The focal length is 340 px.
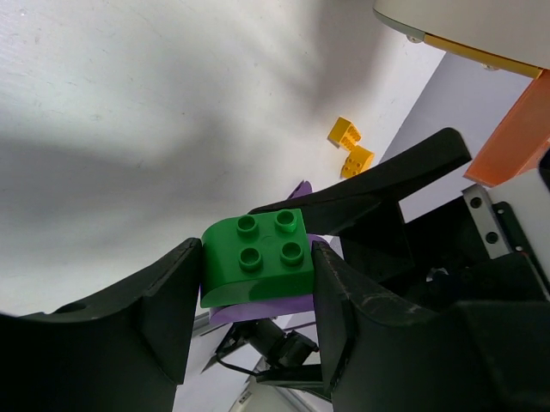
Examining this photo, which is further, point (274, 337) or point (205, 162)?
point (274, 337)

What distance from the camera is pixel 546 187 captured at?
157 millimetres

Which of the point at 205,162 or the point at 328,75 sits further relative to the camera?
the point at 328,75

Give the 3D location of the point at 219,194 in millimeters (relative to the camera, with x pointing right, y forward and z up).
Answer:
(-48, 333, 15)

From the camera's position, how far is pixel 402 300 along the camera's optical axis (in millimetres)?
82

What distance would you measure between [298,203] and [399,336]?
144 mm

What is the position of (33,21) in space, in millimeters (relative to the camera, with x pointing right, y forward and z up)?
(-102, 145, 82)

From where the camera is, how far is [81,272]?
247 millimetres

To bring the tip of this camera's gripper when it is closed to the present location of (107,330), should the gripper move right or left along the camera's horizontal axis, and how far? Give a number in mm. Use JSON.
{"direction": "left", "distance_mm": 25}

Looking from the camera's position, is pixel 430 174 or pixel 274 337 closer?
pixel 430 174

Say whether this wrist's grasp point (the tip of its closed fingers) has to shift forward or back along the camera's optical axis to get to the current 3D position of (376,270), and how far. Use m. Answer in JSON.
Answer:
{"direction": "forward", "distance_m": 0.058}

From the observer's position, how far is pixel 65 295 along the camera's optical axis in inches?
9.74

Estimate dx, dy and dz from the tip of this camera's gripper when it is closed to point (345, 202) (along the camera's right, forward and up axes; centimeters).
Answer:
(4.9, 4.3, 2.0)

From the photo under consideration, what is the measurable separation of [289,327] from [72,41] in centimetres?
90.2

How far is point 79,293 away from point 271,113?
0.743 feet

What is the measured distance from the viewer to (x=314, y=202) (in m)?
0.189

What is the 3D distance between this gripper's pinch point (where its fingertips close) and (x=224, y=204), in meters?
0.207

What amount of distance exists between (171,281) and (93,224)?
0.159m

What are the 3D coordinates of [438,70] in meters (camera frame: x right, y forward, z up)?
(0.397, 0.779, 0.323)

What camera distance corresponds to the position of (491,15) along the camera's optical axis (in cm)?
21.4

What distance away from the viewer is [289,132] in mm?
375

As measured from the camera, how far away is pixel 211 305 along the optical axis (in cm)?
13.9

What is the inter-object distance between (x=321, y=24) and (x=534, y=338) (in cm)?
33.5

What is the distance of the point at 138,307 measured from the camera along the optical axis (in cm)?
7.8

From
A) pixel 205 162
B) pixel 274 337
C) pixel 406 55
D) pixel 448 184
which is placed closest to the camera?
pixel 205 162

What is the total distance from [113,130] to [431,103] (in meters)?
0.779

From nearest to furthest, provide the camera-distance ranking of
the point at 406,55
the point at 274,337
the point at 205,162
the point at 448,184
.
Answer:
the point at 205,162, the point at 406,55, the point at 274,337, the point at 448,184
